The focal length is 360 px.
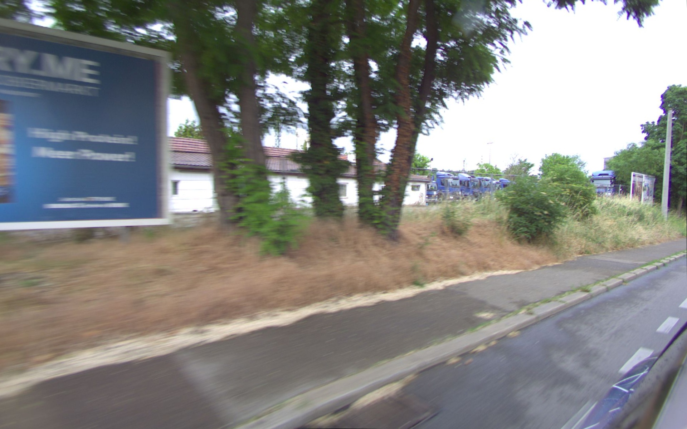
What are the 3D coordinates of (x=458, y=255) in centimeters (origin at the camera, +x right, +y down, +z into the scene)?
(252, 92, 750)

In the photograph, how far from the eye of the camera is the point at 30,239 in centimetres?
595

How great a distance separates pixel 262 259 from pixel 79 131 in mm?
3378

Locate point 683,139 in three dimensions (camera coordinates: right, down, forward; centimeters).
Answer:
(3123, -617, 3217)

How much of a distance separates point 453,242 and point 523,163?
63.9 m

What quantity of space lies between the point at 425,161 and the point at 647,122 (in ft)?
73.3

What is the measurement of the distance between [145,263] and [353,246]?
3.56 meters

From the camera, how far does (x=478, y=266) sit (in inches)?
311

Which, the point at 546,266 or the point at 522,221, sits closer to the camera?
the point at 546,266

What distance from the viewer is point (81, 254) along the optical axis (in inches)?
192

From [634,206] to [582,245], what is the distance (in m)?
17.5

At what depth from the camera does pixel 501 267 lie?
27.2 ft

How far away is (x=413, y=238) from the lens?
25.8 feet

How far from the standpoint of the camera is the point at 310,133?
7.15 m

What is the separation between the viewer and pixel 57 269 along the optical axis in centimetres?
425

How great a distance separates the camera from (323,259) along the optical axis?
5895 millimetres

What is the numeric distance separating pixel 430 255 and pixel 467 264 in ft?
3.03

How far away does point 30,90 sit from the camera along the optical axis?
509cm

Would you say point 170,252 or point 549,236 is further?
point 549,236

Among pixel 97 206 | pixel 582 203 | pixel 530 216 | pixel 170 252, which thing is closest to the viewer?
pixel 170 252

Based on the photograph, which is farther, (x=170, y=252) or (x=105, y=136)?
(x=105, y=136)

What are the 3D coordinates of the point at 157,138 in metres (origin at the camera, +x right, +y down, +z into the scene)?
(-3.05, -1.16, 5.97)

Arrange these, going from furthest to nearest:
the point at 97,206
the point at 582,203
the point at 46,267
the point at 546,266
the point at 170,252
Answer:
the point at 582,203 → the point at 546,266 → the point at 97,206 → the point at 170,252 → the point at 46,267
